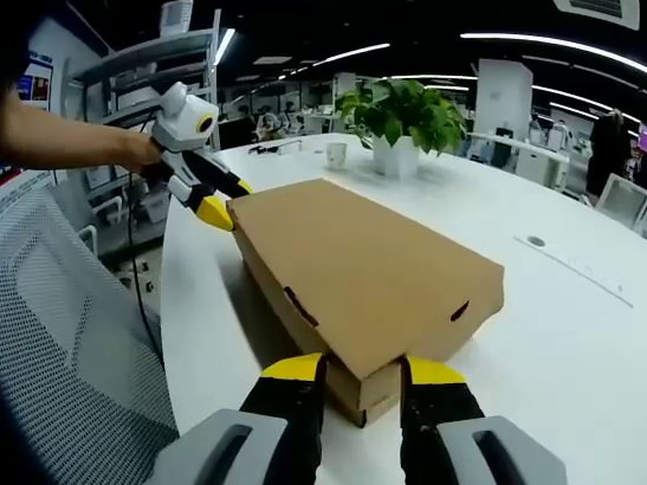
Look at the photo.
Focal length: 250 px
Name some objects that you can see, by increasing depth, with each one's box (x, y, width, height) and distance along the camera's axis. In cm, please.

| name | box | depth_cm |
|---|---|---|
| green potted plant | [336, 80, 129, 97] | 58.7 |
| white paper cup | [326, 142, 22, 28] | 76.0 |
| white chair | [546, 123, 23, 28] | 365.9 |

